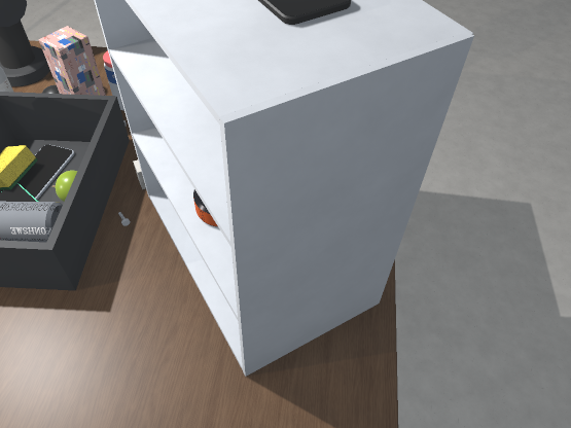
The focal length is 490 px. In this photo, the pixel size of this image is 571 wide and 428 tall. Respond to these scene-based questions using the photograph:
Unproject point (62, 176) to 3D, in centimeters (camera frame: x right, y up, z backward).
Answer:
(-41.8, 7.0, -89.8)

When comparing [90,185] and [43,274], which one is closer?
[43,274]

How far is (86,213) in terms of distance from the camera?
2.791ft

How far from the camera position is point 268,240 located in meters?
0.503

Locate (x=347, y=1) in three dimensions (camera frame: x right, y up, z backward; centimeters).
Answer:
(5.9, 20.4, -46.6)

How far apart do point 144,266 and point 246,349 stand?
28.6cm

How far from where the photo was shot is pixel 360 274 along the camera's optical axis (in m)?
0.695

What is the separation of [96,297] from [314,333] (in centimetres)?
37.0

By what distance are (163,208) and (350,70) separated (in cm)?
60.9

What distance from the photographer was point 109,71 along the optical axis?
103.9cm

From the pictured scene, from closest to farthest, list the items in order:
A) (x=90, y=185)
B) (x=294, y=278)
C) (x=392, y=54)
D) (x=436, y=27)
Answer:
(x=392, y=54)
(x=436, y=27)
(x=294, y=278)
(x=90, y=185)

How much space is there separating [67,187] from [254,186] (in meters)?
0.596

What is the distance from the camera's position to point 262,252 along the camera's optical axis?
51.4cm

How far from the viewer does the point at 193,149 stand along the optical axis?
1.877 ft

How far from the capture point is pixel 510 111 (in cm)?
225.4

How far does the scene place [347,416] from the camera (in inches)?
27.82

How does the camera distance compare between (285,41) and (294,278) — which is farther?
(294,278)
